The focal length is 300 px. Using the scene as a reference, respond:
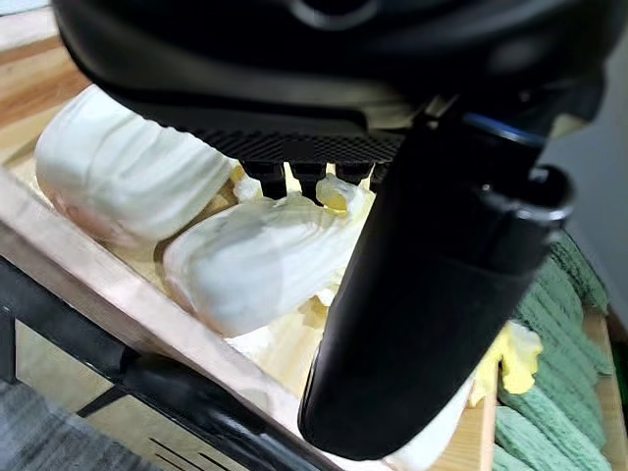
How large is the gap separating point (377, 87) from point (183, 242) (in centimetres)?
13.0

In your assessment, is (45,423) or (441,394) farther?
(45,423)

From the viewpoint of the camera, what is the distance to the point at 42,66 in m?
0.144

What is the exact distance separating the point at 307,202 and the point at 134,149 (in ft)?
0.283

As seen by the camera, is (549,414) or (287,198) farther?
(549,414)

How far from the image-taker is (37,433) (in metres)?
0.509

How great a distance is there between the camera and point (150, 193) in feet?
0.476

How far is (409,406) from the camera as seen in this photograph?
0.065m

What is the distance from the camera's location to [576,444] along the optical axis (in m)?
0.370

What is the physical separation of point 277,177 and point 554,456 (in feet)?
1.408

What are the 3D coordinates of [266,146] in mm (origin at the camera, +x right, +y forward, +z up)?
(-16, 74, 25)

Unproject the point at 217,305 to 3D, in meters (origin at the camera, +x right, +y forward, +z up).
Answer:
(-0.056, 0.147, -0.028)

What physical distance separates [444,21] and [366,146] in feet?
0.108

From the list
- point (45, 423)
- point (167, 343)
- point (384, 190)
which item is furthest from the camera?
point (45, 423)

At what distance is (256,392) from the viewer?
0.153 metres

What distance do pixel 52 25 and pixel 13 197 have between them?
97 mm

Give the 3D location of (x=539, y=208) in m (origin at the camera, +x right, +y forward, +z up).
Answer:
(0.030, 0.044, 0.006)

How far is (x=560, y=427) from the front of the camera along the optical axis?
1.181 ft

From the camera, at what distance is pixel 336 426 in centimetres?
7.3

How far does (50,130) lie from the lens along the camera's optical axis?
130 mm

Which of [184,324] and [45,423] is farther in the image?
[45,423]

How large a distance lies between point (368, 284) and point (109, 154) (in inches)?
5.66

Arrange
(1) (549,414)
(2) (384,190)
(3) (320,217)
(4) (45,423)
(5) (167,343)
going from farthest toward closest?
1. (4) (45,423)
2. (1) (549,414)
3. (3) (320,217)
4. (5) (167,343)
5. (2) (384,190)
